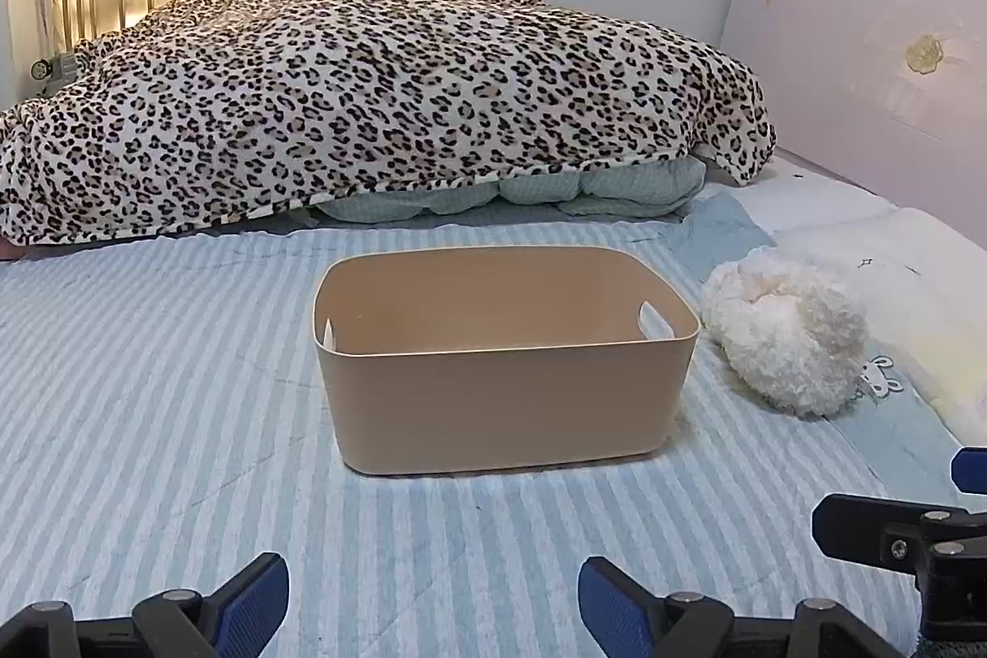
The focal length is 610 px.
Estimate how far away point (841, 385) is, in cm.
49.9
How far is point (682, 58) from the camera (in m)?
0.81
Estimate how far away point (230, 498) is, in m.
0.44
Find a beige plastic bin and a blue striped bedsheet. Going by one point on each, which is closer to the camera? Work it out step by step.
Beige plastic bin: at (500, 409), depth ~ 42.3 cm
Blue striped bedsheet: at (109, 458), depth ~ 46.7 cm
Depths: 42.3 < 46.7
Closer: beige plastic bin
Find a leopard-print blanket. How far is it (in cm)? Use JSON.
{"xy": [370, 93], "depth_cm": 80.3}
